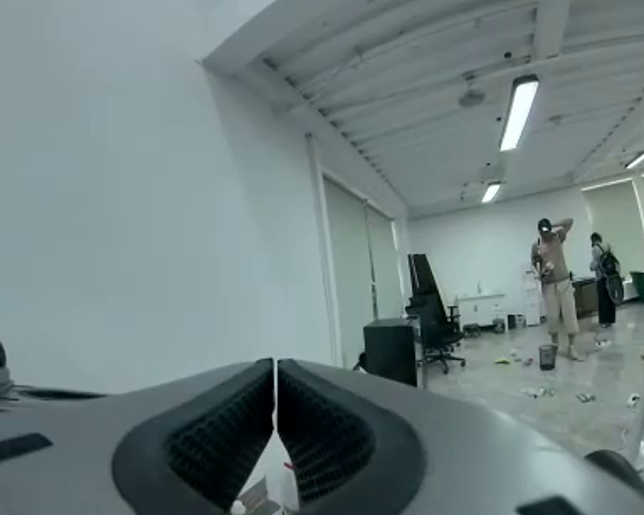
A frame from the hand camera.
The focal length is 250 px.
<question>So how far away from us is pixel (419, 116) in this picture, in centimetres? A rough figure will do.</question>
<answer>approximately 226 centimetres</answer>
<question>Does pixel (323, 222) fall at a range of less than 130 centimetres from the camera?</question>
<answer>no</answer>
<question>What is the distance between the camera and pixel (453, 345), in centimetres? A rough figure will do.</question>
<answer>approximately 426 centimetres</answer>
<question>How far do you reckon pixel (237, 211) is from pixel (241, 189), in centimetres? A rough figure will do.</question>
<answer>approximately 13 centimetres</answer>
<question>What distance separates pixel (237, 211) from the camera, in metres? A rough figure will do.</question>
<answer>approximately 1.21 metres</answer>
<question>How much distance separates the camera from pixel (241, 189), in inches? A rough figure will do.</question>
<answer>approximately 49 inches</answer>
